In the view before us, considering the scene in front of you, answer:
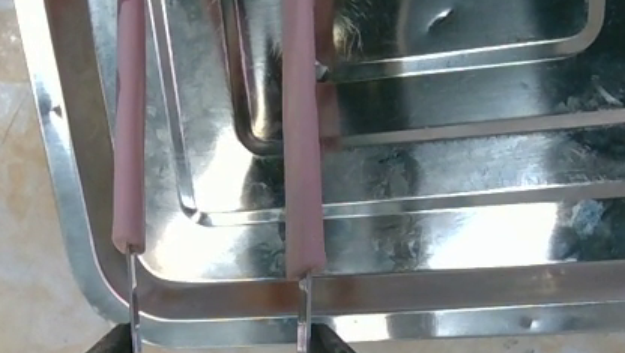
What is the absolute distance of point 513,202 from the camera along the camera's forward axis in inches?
8.48

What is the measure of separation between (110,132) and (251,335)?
8.5 cm

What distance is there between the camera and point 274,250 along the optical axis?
0.224m

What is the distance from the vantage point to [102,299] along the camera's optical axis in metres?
0.222

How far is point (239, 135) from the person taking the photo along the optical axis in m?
0.216

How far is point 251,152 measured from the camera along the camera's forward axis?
21.7cm

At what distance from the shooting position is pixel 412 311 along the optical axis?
0.220 m

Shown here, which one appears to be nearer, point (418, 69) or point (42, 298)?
point (418, 69)

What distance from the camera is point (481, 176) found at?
214 mm

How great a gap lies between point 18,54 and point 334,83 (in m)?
0.107

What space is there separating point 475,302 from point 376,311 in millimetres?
32

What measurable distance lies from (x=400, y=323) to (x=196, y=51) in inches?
4.43

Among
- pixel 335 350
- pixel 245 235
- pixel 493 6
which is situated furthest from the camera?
pixel 245 235

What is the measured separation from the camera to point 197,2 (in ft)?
0.682

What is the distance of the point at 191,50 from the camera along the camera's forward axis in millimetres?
211

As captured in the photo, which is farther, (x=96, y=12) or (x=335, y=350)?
(x=96, y=12)

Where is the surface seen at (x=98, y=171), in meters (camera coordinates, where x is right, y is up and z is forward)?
(-0.074, 0.002, 0.219)

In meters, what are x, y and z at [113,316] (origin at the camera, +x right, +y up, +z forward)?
(-0.071, -0.050, 0.223)

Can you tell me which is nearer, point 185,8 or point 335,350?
point 335,350

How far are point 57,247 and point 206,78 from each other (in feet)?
0.276

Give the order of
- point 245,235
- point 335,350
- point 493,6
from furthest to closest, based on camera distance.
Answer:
point 245,235 → point 493,6 → point 335,350

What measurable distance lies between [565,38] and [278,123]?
0.291 ft

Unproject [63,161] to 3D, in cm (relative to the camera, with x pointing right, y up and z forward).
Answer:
(-8.5, 0.5, 21.5)
